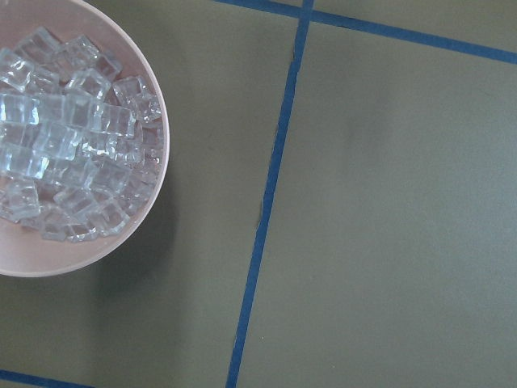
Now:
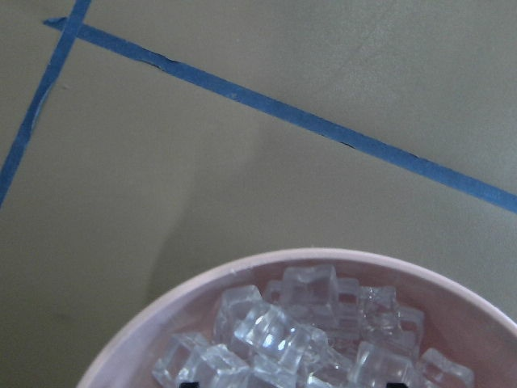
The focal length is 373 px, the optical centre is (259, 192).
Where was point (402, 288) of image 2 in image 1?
[81, 29]
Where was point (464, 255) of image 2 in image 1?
[163, 29]
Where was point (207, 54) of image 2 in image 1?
out of view
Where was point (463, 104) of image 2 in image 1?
out of view
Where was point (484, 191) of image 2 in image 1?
out of view
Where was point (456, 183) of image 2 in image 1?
out of view
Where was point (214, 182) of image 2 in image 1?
out of view
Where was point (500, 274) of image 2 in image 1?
[188, 37]
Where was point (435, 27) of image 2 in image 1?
out of view
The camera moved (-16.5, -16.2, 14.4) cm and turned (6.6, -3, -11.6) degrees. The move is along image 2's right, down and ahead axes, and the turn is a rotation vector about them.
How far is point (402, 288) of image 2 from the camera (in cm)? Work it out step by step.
In image 1: (81, 29)
Lens distortion: small
Corrected for the turn = (81, 29) rotated by (-6.6, 3, 11.6) degrees = (141, 53)
Disparity in x = 141 − 402 = -261 px
Pixels from centre = 141 − 259 = -118 px
Depth = (focal length × move right − pixels from centre × move ahead) / disparity = (373 × (-16.5) − (-118) × 14.4) / (-261) = (-6154.5 − (-1699.2)) / (-261) = -4455.3 / (-261) = 17.1 cm
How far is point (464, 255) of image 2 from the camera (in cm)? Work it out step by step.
In image 1: (163, 29)
Lens distortion: small
Corrected for the turn = (163, 29) rotated by (-6.6, 3, 11.6) degrees = (216, 66)
Disparity in x = 216 − 464 = -248 px
Pixels from centre = 216 − 259 = -43 px
Depth = (focal length × move right − pixels from centre × move ahead) / disparity = (373 × (-16.5) − (-43) × 14.4) / (-248) = (-6154.5 − (-619.2)) / (-248) = -5535.3 / (-248) = 22.3 cm
